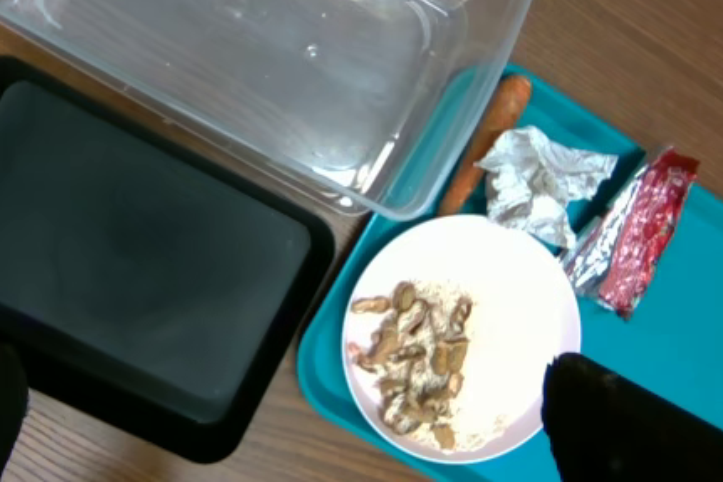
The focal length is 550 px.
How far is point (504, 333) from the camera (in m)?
0.42
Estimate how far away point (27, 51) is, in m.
0.39
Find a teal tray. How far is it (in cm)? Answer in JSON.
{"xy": [715, 346], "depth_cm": 45.3}
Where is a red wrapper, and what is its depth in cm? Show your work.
Pixel: (611, 262)
Opposite edges: (591, 296), (672, 151)
Size in the image = √((672 − 591)² + (296 − 151)²) = 166 px
True size ≈ 12.3 cm
Distance from the camera = focal length × true size / size in the image = 550 × 12.3 / 166 = 40.8 cm
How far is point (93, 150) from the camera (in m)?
0.39
